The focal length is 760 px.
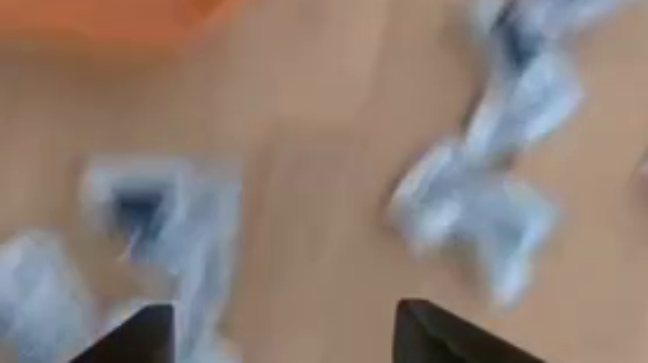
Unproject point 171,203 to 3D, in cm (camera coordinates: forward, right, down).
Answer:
(21.3, -4.4, 0.6)

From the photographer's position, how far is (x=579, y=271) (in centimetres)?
23.8

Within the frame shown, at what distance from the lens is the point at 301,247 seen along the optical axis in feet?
0.725

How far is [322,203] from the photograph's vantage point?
0.731 ft

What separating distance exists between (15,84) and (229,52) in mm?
63

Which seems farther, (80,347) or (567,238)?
(567,238)

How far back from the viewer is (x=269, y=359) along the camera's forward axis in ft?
0.715

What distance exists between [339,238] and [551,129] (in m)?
0.072

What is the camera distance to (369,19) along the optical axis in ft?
0.750

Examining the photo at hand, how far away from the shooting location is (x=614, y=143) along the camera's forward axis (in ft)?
0.793

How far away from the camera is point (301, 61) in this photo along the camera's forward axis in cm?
22.4

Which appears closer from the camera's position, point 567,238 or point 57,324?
point 57,324

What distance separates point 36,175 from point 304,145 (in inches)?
3.08

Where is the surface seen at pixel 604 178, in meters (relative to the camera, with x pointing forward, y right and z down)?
(0.241, 0.083, -0.001)

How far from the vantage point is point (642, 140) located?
0.243 meters

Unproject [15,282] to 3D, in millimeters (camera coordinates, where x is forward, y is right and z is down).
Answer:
(201, -87, 29)

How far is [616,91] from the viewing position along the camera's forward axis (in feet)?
0.796

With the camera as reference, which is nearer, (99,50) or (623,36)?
(99,50)

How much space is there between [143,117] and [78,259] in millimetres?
45

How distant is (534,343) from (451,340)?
15.3 cm
